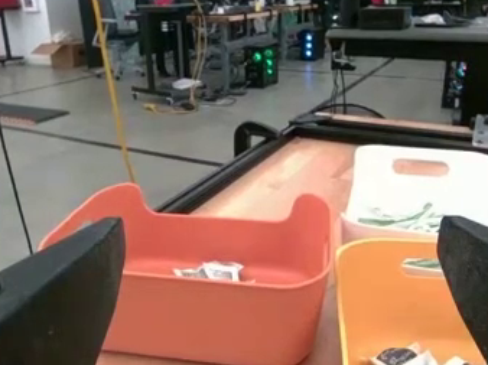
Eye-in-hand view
In its own frame, the gripper should go toward the orange tray at (240, 325) by 8 millimetres to the left and 150 millimetres down.
The z-distance from the camera to the orange tray at (240, 325) is 296 millimetres.
